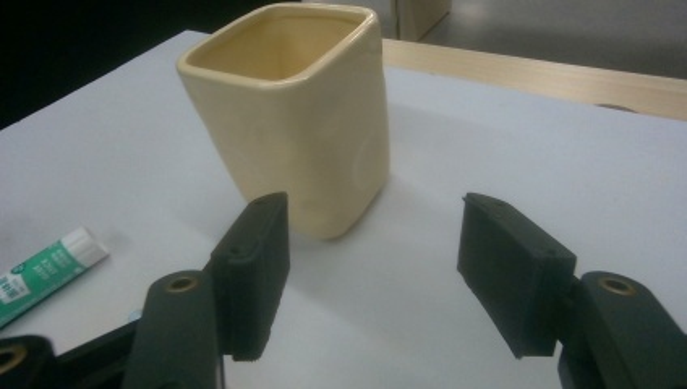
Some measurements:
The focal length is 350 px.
> Where along the depth axis is the spot at pixel <33, 130>, counting from the camera?
Looks like 38.3 centimetres.
> Report the point-to-point distance between the spot at pixel <561, 132> and the spot at pixel <180, 83>.
About 39.0 centimetres, straight-line.
> For this image, is the camera closer to the spot at pixel <180, 83> or not, when compared with the spot at pixel <561, 132>? (Y/N)
N
> Could you check which is nearer to the camera, the spot at pixel <537, 28> or the spot at pixel <250, 277>?
The spot at pixel <250, 277> is nearer the lens.
> Give me the range from the camera to the spot at pixel <281, 208>.
The spot at pixel <281, 208> sits about 9.4 centimetres away.
